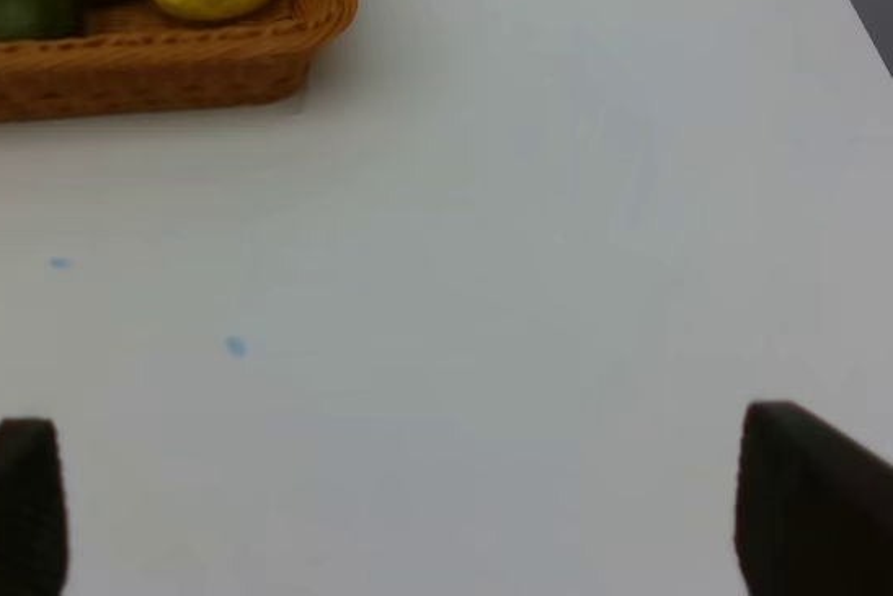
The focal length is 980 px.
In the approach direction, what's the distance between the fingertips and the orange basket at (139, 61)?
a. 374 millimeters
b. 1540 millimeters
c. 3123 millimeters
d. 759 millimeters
a
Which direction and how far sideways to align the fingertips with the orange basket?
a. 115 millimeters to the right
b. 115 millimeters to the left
b
